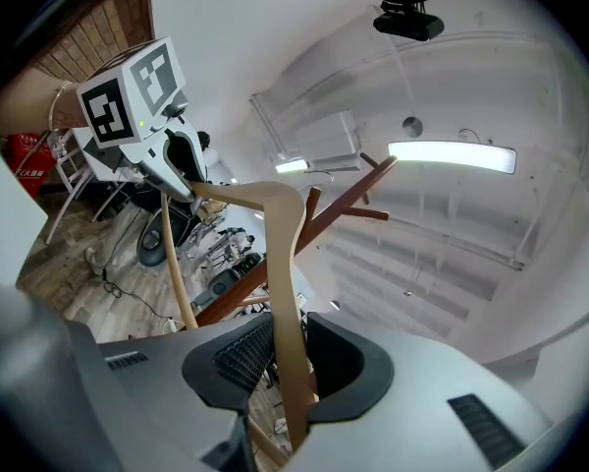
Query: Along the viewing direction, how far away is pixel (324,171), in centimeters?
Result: about 217.1cm
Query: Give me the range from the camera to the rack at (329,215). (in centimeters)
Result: about 28.1cm
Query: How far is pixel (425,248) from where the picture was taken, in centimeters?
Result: about 220.7cm
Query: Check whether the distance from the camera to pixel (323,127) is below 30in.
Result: no
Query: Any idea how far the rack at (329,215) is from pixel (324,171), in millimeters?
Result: about 2158mm
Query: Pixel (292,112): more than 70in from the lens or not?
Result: yes
